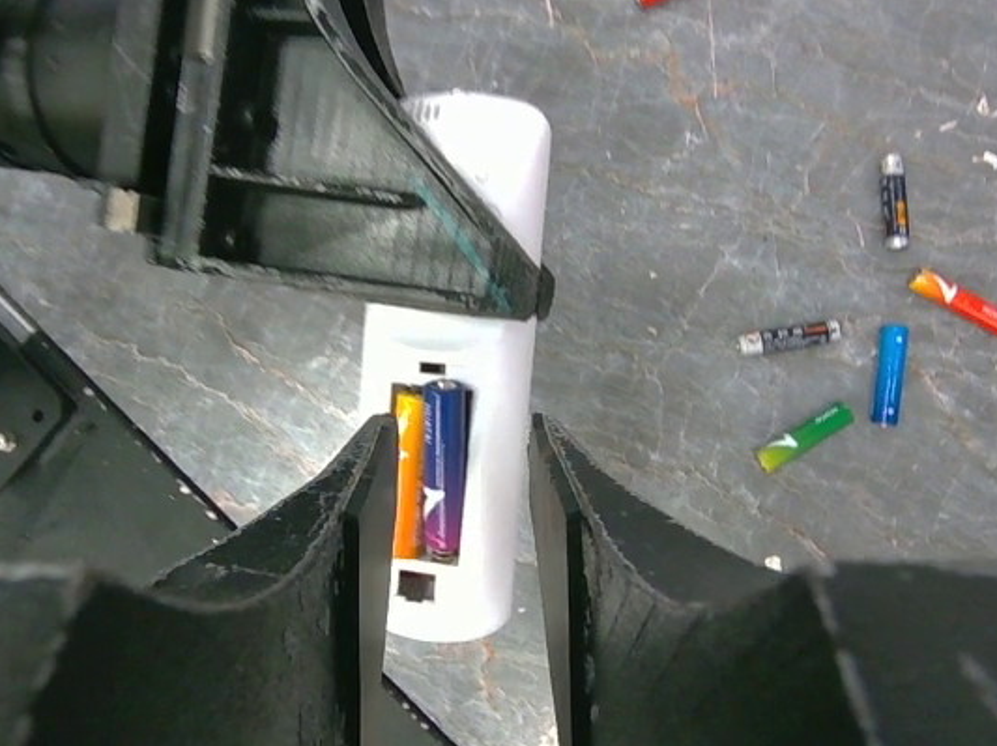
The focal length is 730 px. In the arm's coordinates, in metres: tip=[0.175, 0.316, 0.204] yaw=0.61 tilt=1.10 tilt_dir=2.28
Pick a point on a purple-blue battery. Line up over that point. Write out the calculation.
Purple-blue battery: at (447, 397)
Spot straight below the gripper: (486, 444)
Error right in the picture ≈ -0.008 m
Error up in the picture ≈ 0.011 m
Picture right, in the arm's axes = (cos(yaw), sin(yaw)) = (cos(0.61), sin(0.61)) = (0.820, 0.573)
Picture up, in the arm's axes = (-sin(yaw), cos(yaw)) = (-0.573, 0.820)
Move = error right × picture right + error up × picture up = -0.008 × (0.820, 0.573) + 0.011 × (-0.573, 0.820) = (-0.013, 0.004) m
New position = tip + move = (0.175, 0.316) + (-0.013, 0.004) = (0.162, 0.320) m
Distance to move = √((-0.013)² + 0.004²) = 0.014 m
Lined up already (within 0.02 m)? 0.014 < 0.02, so yes
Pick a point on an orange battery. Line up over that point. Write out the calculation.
Orange battery: at (926, 285)
Spot straight below the gripper: (486, 444)
Error right in the picture ≈ 0.167 m
Error up in the picture ≈ 0.073 m
Picture right, in the arm's axes = (cos(yaw), sin(yaw)) = (cos(0.61), sin(0.61)) = (0.820, 0.573)
Picture up, in the arm's axes = (-sin(yaw), cos(yaw)) = (-0.573, 0.820)
Move = error right × picture right + error up × picture up = 0.167 × (0.820, 0.573) + 0.073 × (-0.573, 0.820) = (0.095, 0.156) m
New position = tip + move = (0.175, 0.316) + (0.095, 0.156) = (0.270, 0.472) m
Distance to move = √(0.095² + 0.156²) = 0.183 m
Lined up already (within 0.02 m)? 0.183 ≥ 0.02, so no
